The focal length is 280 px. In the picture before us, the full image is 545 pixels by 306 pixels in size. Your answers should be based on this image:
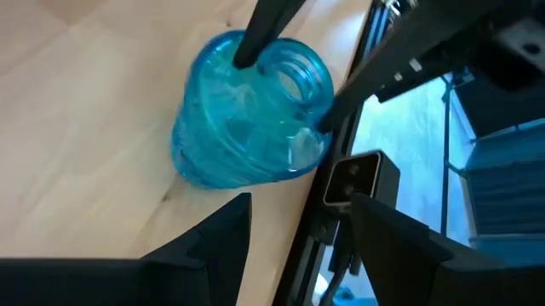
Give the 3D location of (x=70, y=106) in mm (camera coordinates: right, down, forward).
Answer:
(-108, -26, 144)

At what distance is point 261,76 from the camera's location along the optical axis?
11.2 centimetres

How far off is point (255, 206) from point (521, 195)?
247.3 centimetres

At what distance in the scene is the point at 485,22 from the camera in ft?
0.359

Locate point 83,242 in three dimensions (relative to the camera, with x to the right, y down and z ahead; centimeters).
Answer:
(-9.3, 4.2, 13.3)

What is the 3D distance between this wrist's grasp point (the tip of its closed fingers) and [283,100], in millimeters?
42

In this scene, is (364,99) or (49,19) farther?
(49,19)

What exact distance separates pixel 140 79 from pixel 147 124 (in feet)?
0.097

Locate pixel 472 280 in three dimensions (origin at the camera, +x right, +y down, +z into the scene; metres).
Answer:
(0.035, 0.022, 0.049)

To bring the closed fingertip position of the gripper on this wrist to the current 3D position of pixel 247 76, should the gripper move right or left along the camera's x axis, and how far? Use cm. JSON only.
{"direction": "left", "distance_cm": 2.1}

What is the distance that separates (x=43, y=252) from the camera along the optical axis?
0.405ft

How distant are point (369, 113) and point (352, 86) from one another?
167.9 centimetres

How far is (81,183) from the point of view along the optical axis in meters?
0.138

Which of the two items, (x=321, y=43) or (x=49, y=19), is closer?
(x=49, y=19)

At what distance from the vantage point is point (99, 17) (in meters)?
0.165

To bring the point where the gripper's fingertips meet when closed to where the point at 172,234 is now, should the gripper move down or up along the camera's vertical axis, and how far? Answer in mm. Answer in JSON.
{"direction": "down", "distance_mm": 26}

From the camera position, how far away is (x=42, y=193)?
0.421ft

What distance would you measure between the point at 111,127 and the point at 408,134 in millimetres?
2030

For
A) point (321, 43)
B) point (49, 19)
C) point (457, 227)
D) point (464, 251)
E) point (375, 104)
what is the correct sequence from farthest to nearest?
point (457, 227), point (375, 104), point (321, 43), point (49, 19), point (464, 251)

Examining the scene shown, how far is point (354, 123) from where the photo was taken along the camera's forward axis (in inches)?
10.82

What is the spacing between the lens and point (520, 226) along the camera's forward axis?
1.881 m

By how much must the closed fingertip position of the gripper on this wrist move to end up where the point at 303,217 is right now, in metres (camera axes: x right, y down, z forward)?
(0.012, 0.029, 0.107)

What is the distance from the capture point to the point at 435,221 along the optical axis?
185.5 centimetres

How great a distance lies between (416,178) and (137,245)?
1984 millimetres

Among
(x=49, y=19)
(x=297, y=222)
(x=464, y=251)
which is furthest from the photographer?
(x=297, y=222)

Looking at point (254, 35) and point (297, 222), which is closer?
point (254, 35)

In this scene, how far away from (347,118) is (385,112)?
65.82 inches
